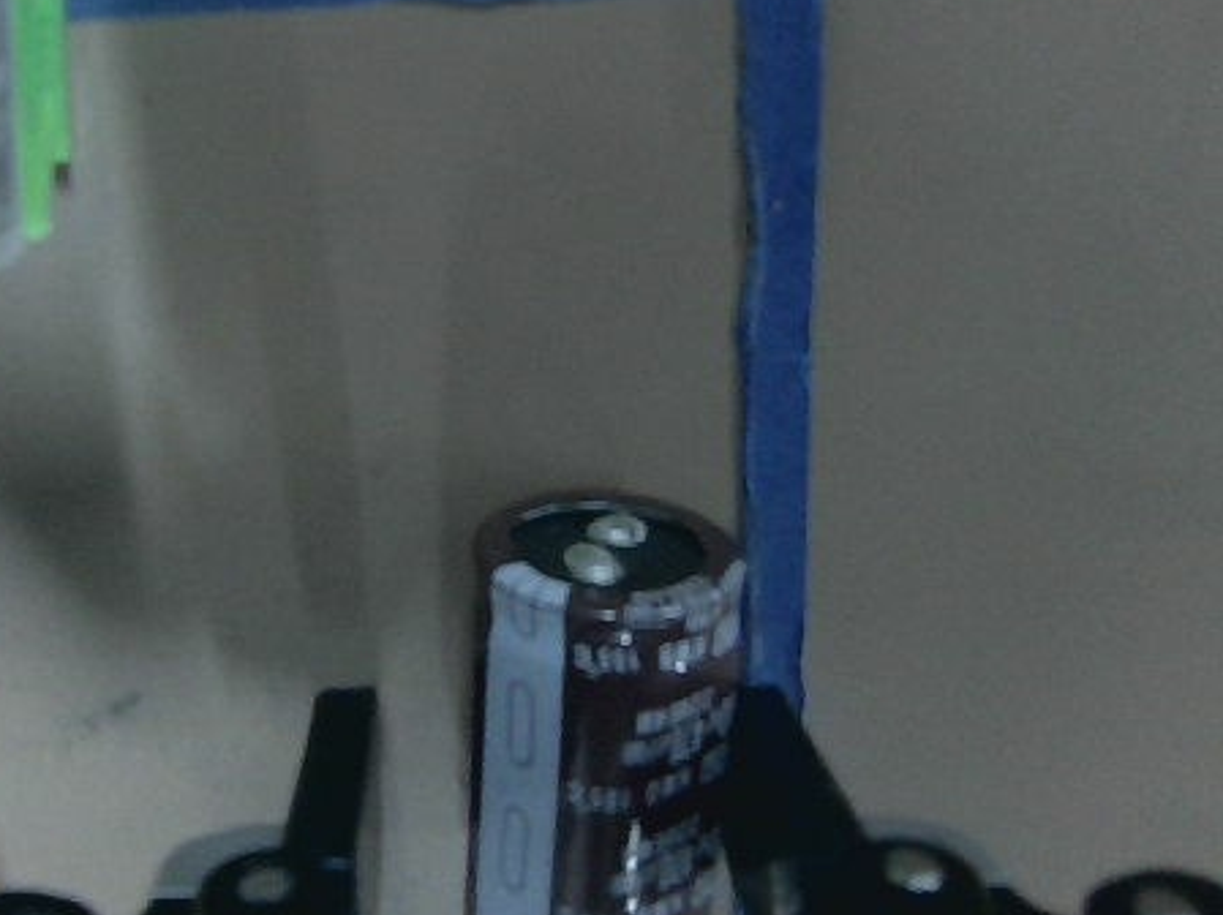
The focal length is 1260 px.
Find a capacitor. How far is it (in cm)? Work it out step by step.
Pixel: (608, 592)
Endpoints: (476, 723), (729, 729)
Size in pixels = √((729 - 476)² + (729 - 723)²) = 253 px
Actual size ≈ 2.8 cm
Depth = focal length × actual size / size in pixels = 1260 × 2.8 / 253 = 13.9 cm
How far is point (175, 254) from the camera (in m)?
0.145
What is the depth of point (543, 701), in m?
0.135
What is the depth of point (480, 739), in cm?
14.4
